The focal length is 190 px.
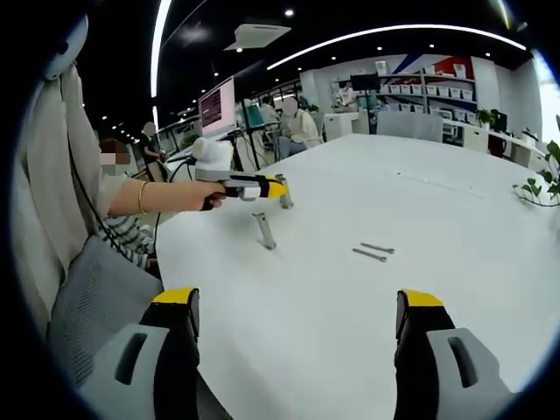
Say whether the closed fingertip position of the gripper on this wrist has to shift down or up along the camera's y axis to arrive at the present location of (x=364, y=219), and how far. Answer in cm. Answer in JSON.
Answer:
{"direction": "up", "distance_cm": 4.9}

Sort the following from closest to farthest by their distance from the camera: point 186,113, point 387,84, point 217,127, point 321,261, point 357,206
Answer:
1. point 321,261
2. point 357,206
3. point 217,127
4. point 387,84
5. point 186,113

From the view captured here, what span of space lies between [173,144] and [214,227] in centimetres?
507.5

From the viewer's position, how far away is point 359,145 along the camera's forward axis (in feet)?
2.560

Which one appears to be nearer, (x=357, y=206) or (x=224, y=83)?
(x=357, y=206)

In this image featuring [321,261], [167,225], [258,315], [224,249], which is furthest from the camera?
[167,225]

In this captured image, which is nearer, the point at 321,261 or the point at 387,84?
the point at 321,261

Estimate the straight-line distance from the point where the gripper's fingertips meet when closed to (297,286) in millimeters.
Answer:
104

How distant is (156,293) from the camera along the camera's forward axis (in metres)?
0.241

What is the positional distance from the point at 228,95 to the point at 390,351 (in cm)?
90.0

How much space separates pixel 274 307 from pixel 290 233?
14.7cm

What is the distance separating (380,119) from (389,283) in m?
1.125

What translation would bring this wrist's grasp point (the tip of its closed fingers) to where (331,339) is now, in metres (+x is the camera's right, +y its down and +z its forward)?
(0.037, 0.067, 0.028)

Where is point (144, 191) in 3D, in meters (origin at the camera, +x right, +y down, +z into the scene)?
(-0.260, -0.037, 0.253)

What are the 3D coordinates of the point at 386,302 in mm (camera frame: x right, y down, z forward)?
(108, 102, 172)

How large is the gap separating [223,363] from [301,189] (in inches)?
16.40

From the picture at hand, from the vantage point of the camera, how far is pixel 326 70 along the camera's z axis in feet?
15.096

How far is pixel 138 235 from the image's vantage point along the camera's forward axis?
668 mm

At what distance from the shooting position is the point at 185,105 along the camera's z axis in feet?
13.948

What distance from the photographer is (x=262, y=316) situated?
193 millimetres

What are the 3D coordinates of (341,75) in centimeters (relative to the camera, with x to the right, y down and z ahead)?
(158.1, -424.7, 446.0)

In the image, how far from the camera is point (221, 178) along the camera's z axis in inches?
11.87

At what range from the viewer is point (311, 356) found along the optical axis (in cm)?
14.1

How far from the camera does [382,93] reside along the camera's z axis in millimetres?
3974

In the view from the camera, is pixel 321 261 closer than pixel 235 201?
Yes

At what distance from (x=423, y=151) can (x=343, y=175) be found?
0.439 metres

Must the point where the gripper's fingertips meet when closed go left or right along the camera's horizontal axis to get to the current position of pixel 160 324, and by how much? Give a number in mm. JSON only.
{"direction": "left", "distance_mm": 64}
